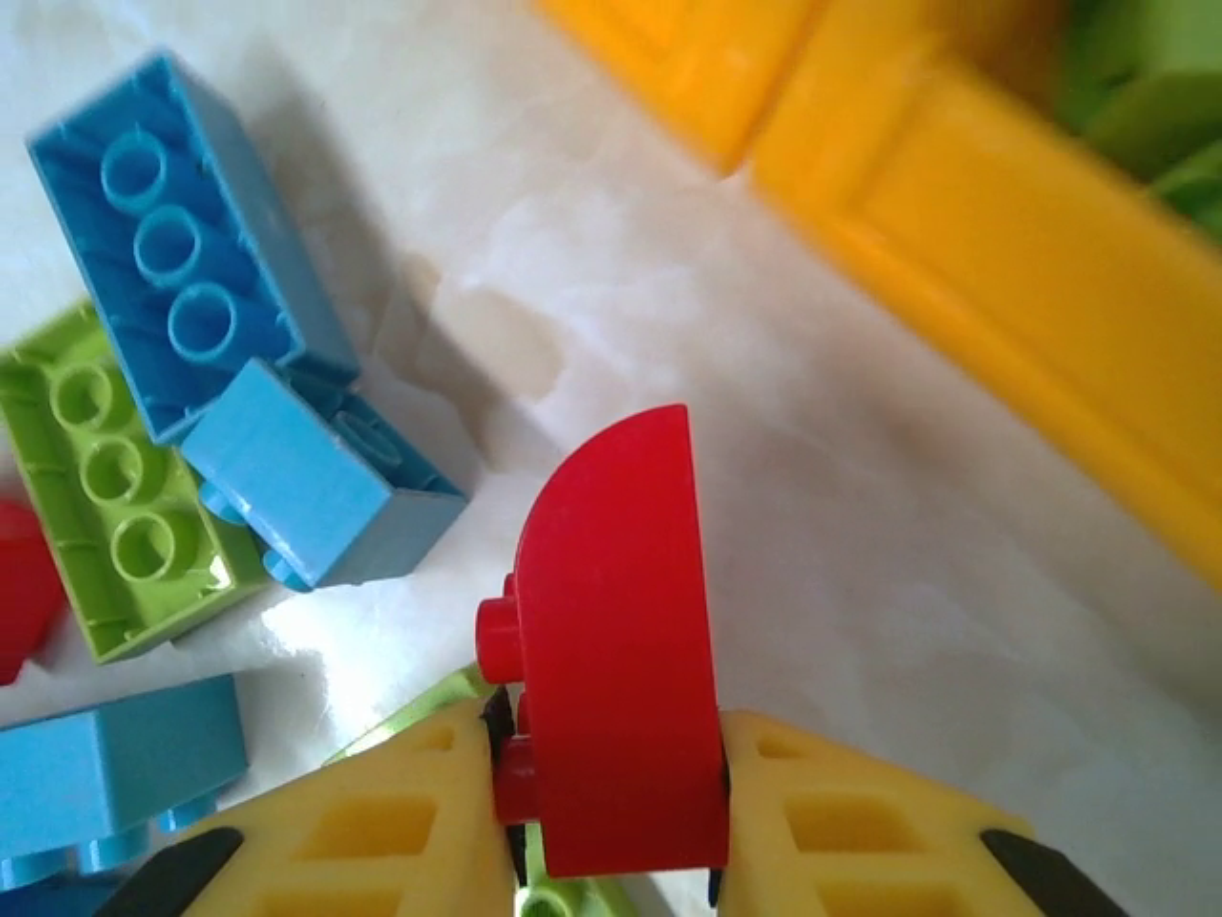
If the camera panned right, would the small blue brick at (x=346, y=505)'s distance from the centre of the view grow?
yes
Which half of the picture (right or left) would you mask so that the small blue brick at (x=346, y=505) stays visible?
right
